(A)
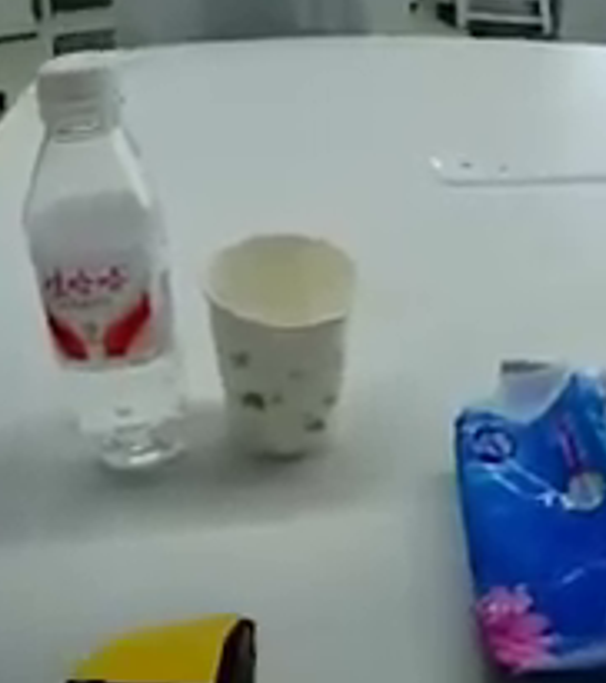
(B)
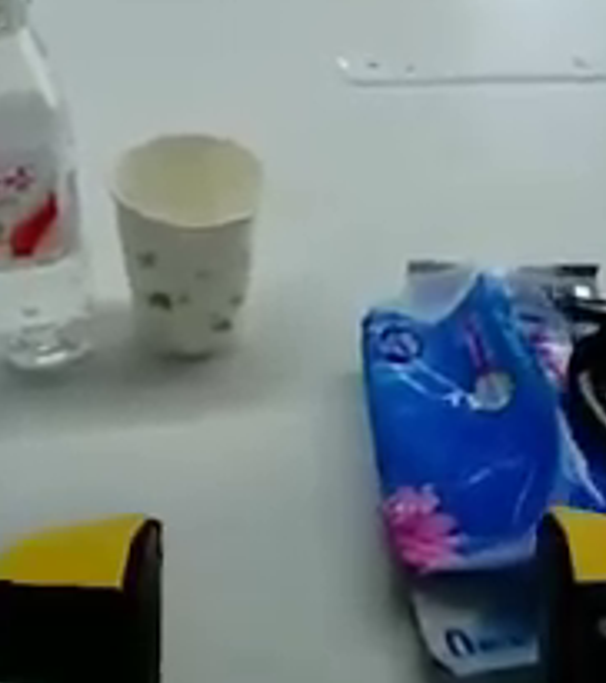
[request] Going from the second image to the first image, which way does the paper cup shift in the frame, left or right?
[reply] Right
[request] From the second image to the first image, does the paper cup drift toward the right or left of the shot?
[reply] Right
